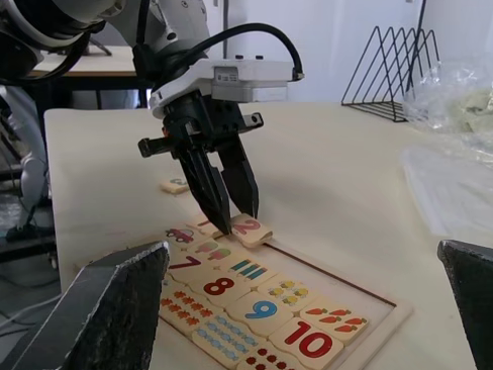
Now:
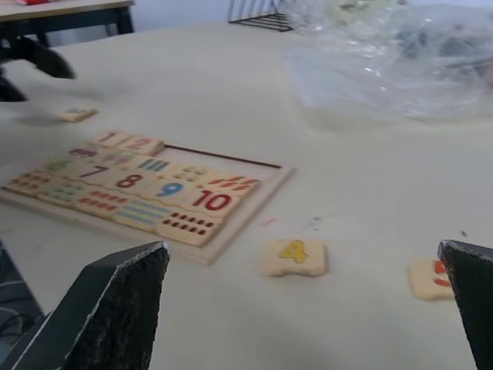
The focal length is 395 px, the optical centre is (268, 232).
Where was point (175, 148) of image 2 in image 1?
[275, 249]
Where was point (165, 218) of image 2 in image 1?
[250, 354]
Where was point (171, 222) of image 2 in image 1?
[256, 363]
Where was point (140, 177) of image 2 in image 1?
[231, 283]
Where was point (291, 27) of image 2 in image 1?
[406, 119]
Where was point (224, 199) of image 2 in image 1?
[324, 342]
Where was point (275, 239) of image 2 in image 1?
out of view
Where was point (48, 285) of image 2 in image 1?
out of view
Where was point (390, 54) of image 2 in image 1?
out of view
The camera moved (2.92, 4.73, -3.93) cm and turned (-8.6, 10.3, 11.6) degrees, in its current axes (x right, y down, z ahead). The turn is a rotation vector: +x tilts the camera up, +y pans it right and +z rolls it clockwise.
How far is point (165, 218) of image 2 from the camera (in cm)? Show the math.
In image 1: (250, 354)
Lens distortion: small
With the camera's turn undone = (250, 354) rotated by (8.6, -10.3, -11.6) degrees = (199, 302)
Parallax in y = 302 - 218 = 84 px
Pixels from centre = 302 - 232 = 70 px
Depth = (focal length · move down - pixels from centre · move ahead) / parallax = (395 · 4.73 - 70 · (-3.93)) / 84 = (1868.35 - (-275.1)) / 84 = 2143.45 / 84 = 25.5 cm
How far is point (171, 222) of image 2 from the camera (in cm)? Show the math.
In image 1: (256, 363)
Lens distortion: small
With the camera's turn undone = (256, 363) rotated by (8.6, -10.3, -11.6) degrees = (206, 308)
Parallax in y = 308 - 222 = 86 px
Pixels from centre = 308 - 232 = 76 px
Depth = (focal length · move down - pixels from centre · move ahead) / parallax = (395 · 4.73 - 76 · (-3.93)) / 86 = (1868.35 - (-298.68)) / 86 = 2167.03 / 86 = 25.2 cm
